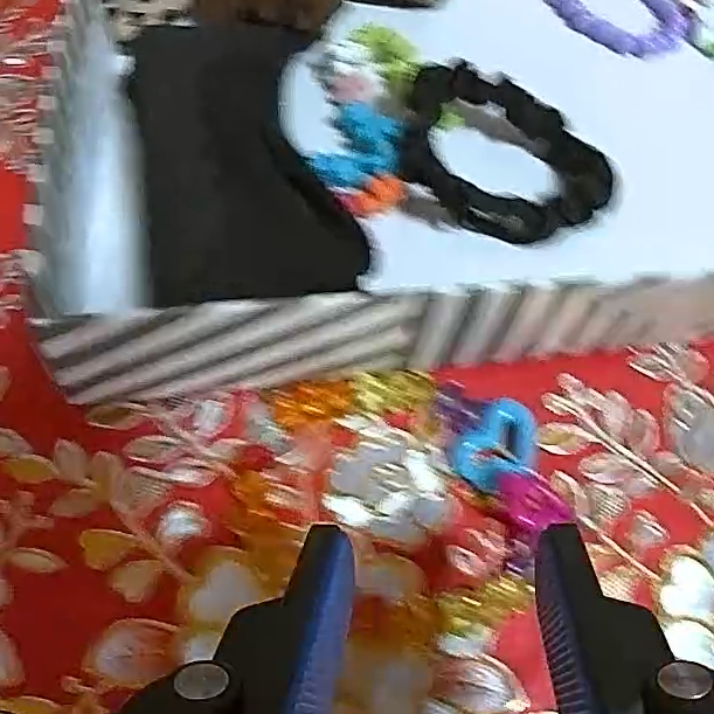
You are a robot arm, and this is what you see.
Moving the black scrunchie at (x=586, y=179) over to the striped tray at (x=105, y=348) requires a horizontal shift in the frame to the left.
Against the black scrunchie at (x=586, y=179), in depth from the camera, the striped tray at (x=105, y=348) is closer.
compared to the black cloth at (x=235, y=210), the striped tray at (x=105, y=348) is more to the left in this shot.
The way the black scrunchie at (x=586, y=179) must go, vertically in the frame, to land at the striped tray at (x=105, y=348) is down.
